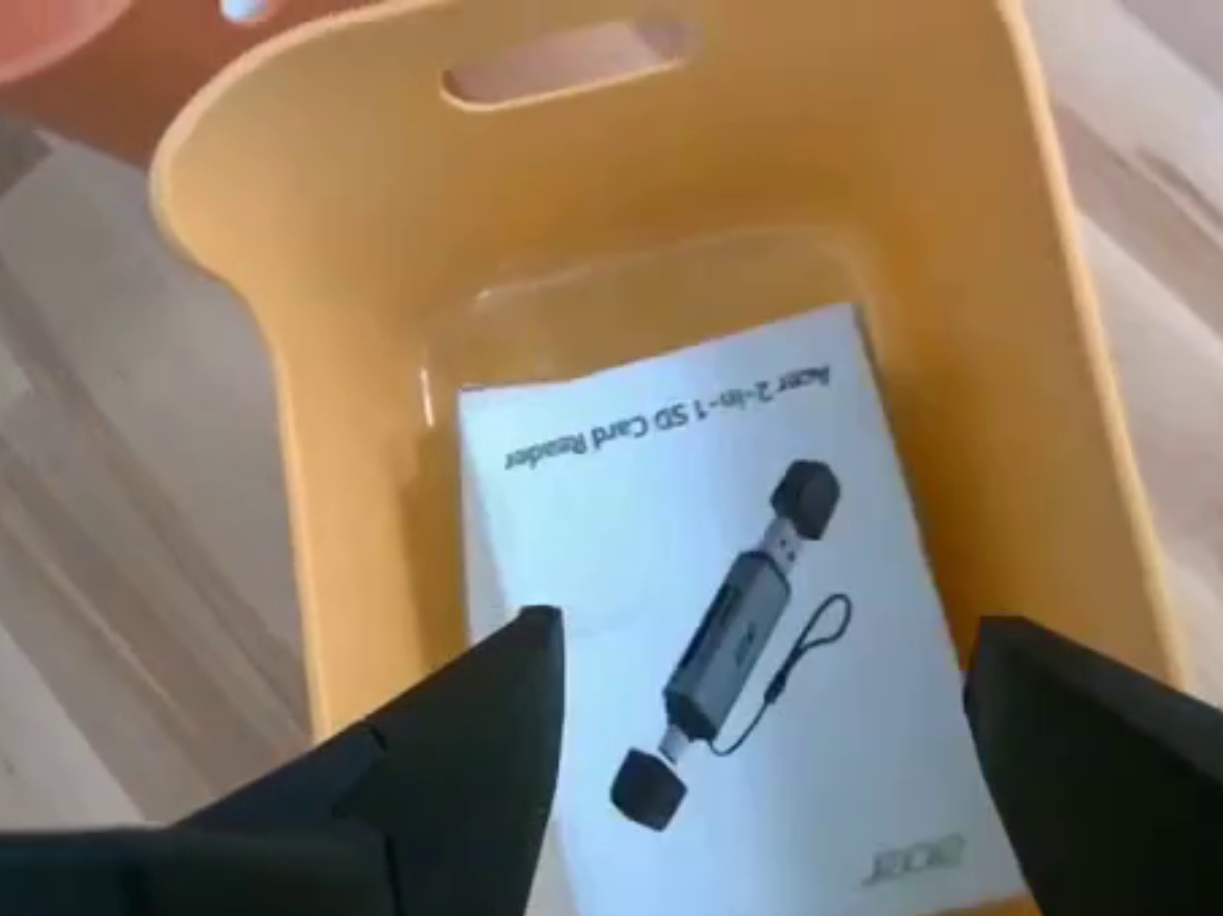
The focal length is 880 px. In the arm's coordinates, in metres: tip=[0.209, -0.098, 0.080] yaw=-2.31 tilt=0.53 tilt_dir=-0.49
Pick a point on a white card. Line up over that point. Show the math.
White card: at (719, 649)
Spot straight below the gripper: (800, 635)
Offset right in the image ≈ -0.016 m
Offset up in the image ≈ -0.003 m
Image right, in the arm's axes = (cos(yaw), sin(yaw)) = (cos(-2.31), sin(-2.31)) = (-0.674, -0.739)
Image up, in the arm's axes = (-sin(yaw), cos(yaw)) = (0.739, -0.674)
Move = offset right × image right + offset up × image up = -0.016 × (-0.674, -0.739) + (-0.003) × (0.739, -0.674) = (0.009, 0.014) m
New position = tip + move = (0.209, -0.098) + (0.009, 0.014) = (0.218, -0.084) m
Length of the move = √(0.009² + 0.014²) = 0.017 m
Lined up already (within 0.02 m)? 0.017 < 0.02, so yes
